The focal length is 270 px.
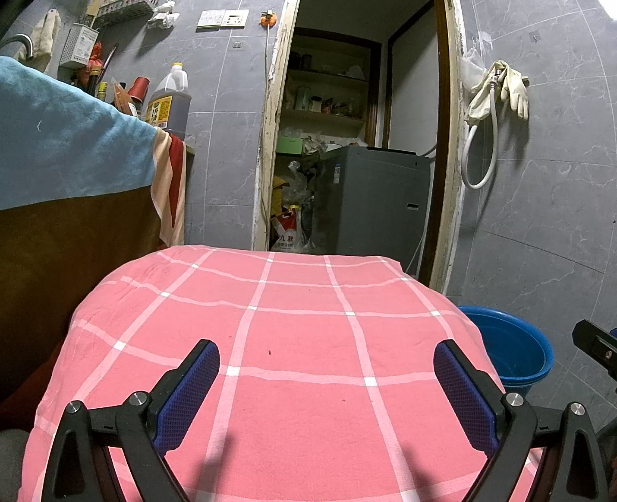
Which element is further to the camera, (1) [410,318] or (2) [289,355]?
(1) [410,318]

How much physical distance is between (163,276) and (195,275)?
1.86 inches

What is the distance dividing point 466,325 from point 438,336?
7.4cm

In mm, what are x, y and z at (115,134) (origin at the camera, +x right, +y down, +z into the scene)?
(-277, -170, 277)

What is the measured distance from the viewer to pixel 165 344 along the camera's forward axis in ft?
0.633

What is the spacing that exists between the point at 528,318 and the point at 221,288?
2.945 ft

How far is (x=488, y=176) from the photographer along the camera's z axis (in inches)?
31.06

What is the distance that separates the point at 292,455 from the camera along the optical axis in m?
0.117

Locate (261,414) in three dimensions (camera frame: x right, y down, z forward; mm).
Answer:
(-32, 104, 145)

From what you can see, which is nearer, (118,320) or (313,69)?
(118,320)

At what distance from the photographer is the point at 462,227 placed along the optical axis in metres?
0.931

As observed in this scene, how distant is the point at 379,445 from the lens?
0.124 m

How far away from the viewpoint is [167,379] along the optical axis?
0.076 metres

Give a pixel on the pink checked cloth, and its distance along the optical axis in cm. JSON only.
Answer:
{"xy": [305, 365], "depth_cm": 19.4}

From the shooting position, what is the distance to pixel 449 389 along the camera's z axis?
0.278 ft

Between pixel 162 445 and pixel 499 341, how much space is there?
0.642 metres

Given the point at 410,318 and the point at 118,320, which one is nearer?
the point at 118,320

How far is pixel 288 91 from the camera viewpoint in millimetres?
1874
